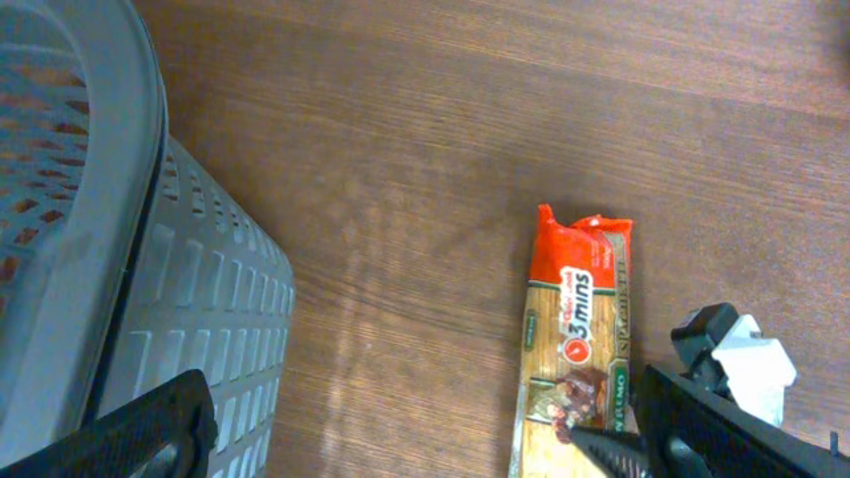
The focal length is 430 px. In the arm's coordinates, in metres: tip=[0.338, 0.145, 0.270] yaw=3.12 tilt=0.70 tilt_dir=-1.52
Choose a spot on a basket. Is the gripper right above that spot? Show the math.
Basket: at (80, 266)
Where the gripper would land: (443, 358)
Error right in the picture: about -0.094 m
Error up in the picture: about 0.029 m
Picture right, in the arm's axes = (cos(yaw), sin(yaw)) = (cos(3.12), sin(3.12)) = (-1.000, 0.022)
Picture up, in the arm's axes = (-sin(yaw), cos(yaw)) = (-0.022, -1.000)
Move = error right * picture right + error up * picture up = -0.094 * (-1.000, 0.022) + 0.029 * (-0.022, -1.000) = (0.093, -0.031) m
Goal = tip + move = (0.338, 0.145) + (0.093, -0.031) = (0.431, 0.114) m
Distance to move = sqrt(0.093^2 + (-0.031)^2) = 0.098 m
Lined up (within 0.02 m)? 0.098 >= 0.02, so no
